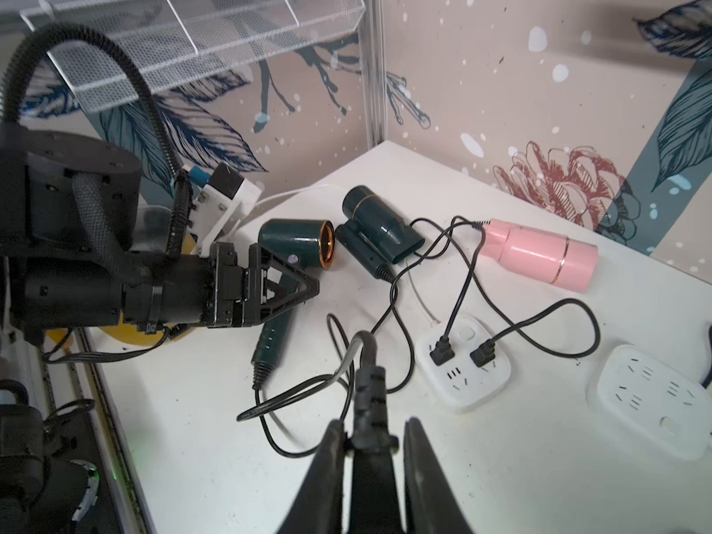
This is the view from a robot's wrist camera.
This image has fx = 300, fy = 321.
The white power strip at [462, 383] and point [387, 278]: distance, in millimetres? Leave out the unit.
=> 182
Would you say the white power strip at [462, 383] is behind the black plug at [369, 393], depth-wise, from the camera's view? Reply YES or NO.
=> YES
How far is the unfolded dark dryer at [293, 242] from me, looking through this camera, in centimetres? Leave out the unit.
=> 47.7
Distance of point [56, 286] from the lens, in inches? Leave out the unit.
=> 8.1
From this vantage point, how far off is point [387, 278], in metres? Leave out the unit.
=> 0.469
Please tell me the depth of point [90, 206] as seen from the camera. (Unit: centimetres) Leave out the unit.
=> 18.2
